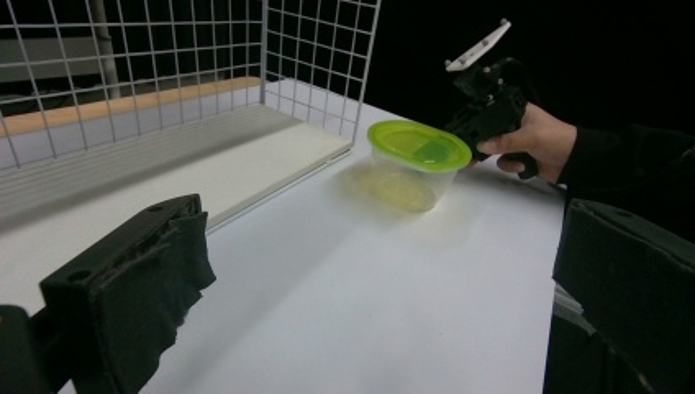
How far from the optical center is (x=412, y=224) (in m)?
0.341

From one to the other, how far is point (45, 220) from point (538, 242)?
1.354ft

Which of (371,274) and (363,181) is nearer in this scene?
(371,274)

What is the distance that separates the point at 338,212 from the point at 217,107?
254 millimetres

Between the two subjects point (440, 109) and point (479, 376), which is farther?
point (440, 109)

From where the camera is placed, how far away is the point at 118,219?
258 mm

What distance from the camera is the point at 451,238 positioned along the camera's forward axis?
33.1cm

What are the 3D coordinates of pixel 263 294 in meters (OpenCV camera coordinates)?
(-0.057, 0.066, 0.241)

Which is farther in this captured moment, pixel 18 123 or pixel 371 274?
pixel 18 123

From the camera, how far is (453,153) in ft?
1.187

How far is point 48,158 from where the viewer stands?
0.303 m

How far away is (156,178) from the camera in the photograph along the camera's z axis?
0.308 metres

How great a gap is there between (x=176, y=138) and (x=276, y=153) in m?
0.105

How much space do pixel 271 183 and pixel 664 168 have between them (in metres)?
0.382

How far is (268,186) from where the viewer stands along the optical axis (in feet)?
1.076

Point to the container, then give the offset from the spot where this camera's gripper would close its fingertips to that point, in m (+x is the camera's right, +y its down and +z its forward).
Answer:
(418, 161), offset (0.056, -0.040, 0.216)

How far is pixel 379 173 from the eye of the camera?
36.2 cm

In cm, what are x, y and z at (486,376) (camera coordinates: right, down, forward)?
(8.5, 11.0, 21.7)

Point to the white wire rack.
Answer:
[204,74]
